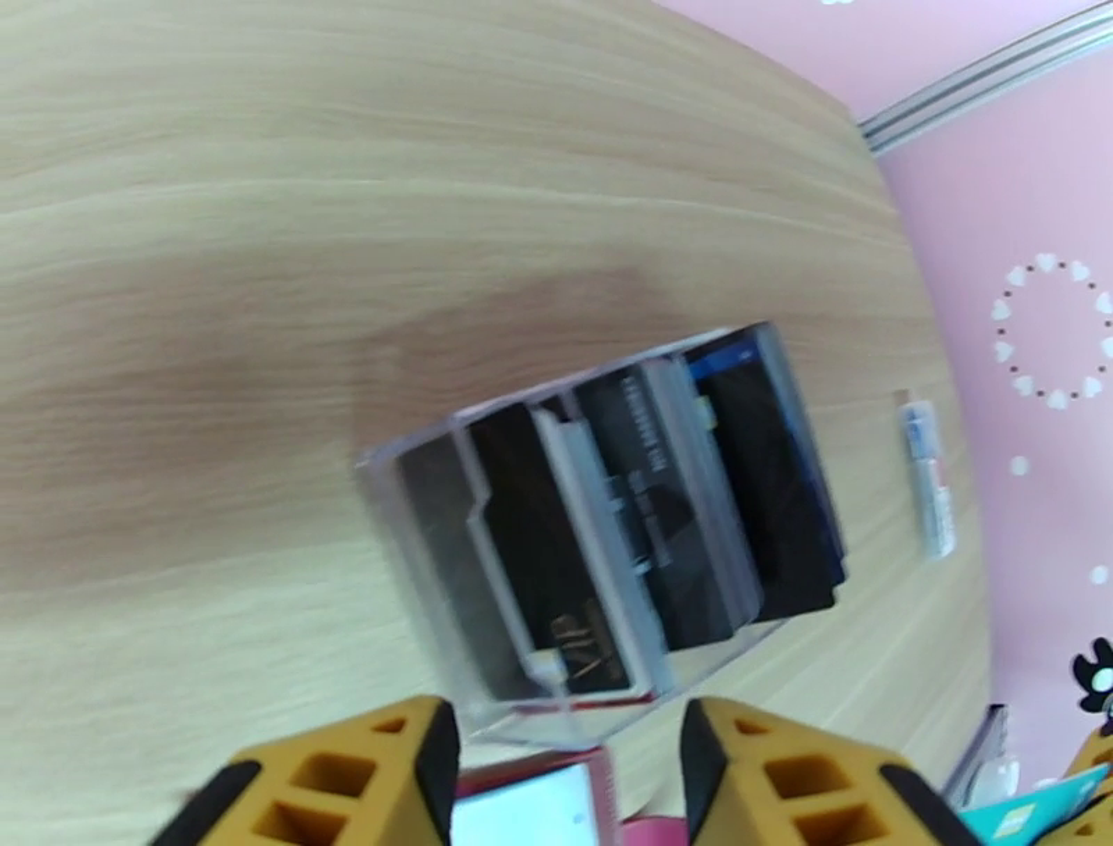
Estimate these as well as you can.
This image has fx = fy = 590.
Seen from the camera, the black VIP card at 654,509 lies at a depth of 6 in.
